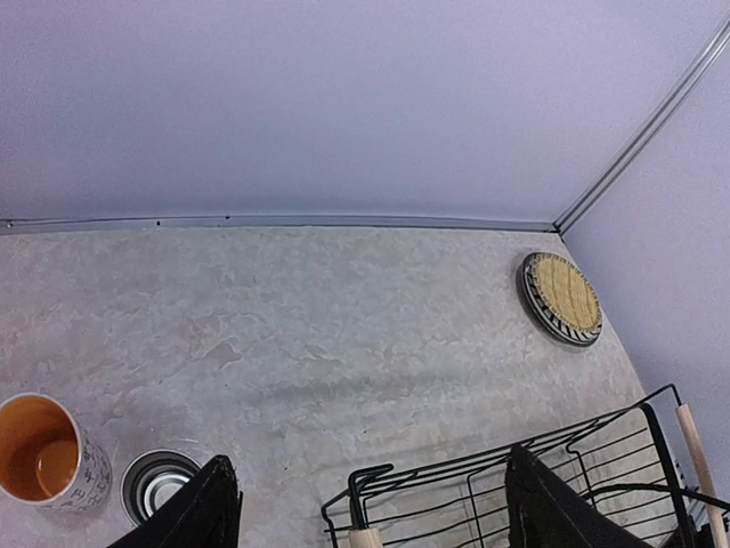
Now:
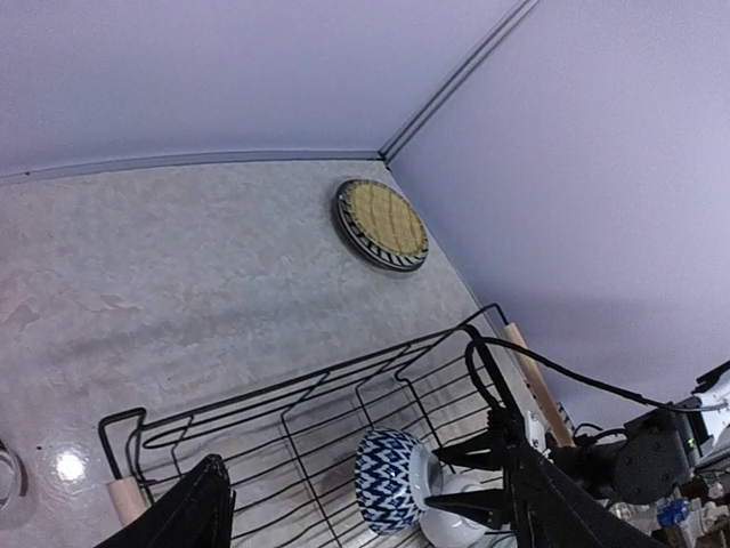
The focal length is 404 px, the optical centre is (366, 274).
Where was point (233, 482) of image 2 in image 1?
[410, 535]
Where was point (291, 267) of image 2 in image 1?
[482, 335]
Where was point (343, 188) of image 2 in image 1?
[528, 261]
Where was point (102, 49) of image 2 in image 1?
[316, 110]
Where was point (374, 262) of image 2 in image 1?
[554, 334]
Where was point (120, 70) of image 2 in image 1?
[332, 131]
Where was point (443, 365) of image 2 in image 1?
[611, 442]
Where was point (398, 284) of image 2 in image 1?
[573, 358]
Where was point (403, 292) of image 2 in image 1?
[577, 366]
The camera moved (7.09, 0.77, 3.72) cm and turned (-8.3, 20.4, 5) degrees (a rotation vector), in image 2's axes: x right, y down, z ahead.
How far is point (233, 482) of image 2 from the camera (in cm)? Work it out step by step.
Match in image 1: (410, 535)
Lens distortion: too large to triangulate
Estimated depth ≈ 37.8 cm
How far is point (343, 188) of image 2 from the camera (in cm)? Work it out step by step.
Match in image 1: (528, 261)
Lens distortion: too large to triangulate
Estimated depth ≈ 72.4 cm
